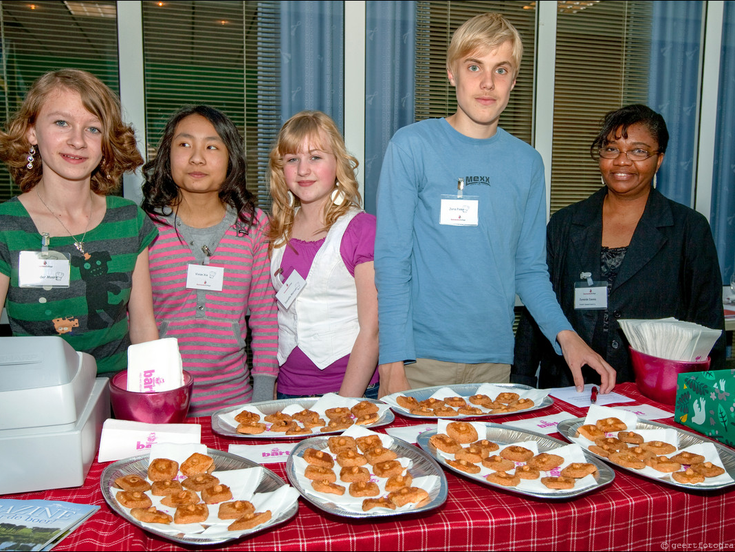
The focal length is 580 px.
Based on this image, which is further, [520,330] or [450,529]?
[520,330]

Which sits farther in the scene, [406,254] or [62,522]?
[406,254]

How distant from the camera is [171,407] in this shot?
1.28 meters

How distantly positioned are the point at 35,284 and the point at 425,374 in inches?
45.9

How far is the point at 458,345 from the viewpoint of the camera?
184cm

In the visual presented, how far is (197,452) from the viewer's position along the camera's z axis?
1.15 metres

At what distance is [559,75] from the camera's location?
3.88 metres

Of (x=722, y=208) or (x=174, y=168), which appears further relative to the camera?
(x=722, y=208)

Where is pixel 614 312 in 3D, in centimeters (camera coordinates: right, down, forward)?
(93, 14, 218)

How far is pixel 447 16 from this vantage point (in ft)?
11.9

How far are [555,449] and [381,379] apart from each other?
641mm

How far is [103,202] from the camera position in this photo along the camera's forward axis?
5.67 ft

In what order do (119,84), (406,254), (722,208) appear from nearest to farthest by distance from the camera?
(406,254)
(119,84)
(722,208)

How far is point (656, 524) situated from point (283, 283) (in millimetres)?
1313

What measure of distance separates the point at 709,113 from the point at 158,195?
151 inches

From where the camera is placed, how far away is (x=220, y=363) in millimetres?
1913

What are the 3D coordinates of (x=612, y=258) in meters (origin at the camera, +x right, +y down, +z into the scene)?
(0.94, -0.07, 2.23)

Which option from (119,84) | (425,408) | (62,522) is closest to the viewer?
(62,522)

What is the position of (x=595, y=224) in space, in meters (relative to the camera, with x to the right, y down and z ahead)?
(0.89, -0.20, 2.29)

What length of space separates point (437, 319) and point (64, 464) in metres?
1.13

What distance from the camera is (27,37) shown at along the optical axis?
3109 mm

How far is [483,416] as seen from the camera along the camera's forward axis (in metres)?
1.42

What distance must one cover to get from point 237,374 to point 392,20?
8.16ft
